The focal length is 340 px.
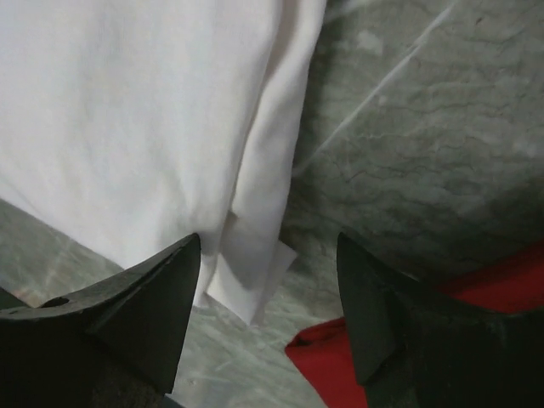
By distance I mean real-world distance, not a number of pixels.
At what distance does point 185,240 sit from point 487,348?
11.1 cm

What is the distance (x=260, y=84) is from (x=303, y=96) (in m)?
0.016

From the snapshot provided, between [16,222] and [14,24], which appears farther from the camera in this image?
[16,222]

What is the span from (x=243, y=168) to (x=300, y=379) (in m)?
0.175

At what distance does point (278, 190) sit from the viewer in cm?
12.6

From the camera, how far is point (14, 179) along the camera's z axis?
17.1 cm

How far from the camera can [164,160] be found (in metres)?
0.129

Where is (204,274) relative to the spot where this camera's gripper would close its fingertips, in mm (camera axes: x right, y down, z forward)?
(-28, 14, 2)

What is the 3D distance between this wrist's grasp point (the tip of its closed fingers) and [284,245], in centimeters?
1.3

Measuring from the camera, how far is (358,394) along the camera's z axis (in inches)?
6.39

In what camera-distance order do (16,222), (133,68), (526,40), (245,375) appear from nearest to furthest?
(526,40)
(133,68)
(245,375)
(16,222)

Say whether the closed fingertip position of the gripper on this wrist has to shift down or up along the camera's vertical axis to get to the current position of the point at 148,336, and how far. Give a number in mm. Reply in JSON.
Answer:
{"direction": "down", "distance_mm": 18}

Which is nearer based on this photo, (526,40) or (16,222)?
(526,40)

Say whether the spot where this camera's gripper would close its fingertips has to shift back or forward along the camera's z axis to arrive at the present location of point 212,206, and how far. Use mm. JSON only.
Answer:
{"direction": "back", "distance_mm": 21}

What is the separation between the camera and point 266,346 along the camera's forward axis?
0.222 metres

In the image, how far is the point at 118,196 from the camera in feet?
0.481

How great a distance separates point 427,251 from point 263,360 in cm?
15.3

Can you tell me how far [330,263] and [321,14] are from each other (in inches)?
4.15

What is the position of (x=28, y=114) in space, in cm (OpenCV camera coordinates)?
(-10.8, -3.8, 14.3)

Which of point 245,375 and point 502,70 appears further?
point 245,375

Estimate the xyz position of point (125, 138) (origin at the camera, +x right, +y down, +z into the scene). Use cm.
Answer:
(-6.0, -2.5, 13.1)

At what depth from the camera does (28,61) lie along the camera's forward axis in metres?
0.130

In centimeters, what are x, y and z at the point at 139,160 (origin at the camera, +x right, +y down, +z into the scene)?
(-5.5, -1.7, 13.3)

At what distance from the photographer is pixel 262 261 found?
0.460ft

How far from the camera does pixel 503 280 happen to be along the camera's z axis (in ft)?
0.345

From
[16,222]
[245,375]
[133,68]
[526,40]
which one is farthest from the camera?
[16,222]

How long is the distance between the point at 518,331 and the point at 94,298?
0.082 meters
